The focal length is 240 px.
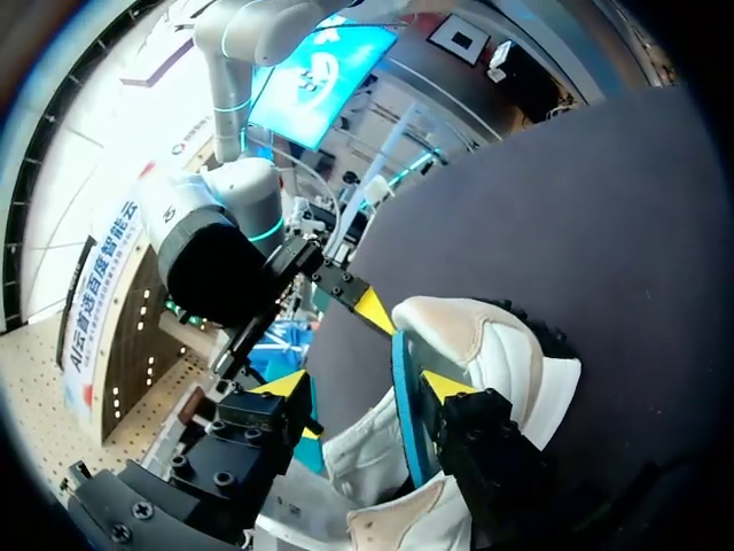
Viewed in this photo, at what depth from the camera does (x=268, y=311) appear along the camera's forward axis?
0.18m

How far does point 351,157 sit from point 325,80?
352.6 cm

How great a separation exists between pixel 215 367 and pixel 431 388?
0.17m

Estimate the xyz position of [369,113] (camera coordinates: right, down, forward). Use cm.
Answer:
(7.1, -257.3, 307.7)

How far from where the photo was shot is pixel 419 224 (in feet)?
1.60

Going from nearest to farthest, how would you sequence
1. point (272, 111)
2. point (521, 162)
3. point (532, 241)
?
point (532, 241) → point (521, 162) → point (272, 111)

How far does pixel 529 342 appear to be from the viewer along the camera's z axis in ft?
0.34

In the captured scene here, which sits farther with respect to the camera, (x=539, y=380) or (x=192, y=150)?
(x=192, y=150)

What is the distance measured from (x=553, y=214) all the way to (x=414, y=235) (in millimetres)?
322

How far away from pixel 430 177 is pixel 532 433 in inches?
22.78

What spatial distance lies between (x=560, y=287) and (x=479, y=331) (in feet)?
0.37

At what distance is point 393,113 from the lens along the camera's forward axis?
288.5 cm

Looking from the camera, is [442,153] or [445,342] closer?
[445,342]

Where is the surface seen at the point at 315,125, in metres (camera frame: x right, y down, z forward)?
(-0.289, -0.913, 1.196)

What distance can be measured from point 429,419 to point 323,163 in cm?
525.6

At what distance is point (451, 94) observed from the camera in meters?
1.24

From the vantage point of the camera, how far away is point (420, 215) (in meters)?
0.51

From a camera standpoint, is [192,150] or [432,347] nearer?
[432,347]

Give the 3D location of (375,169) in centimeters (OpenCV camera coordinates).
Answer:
(10.0, -107.5, 216.3)

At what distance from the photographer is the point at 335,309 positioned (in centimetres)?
84.1

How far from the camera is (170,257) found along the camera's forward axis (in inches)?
4.37

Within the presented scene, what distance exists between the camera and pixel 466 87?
1207 mm

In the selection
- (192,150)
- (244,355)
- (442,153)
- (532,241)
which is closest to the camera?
(244,355)
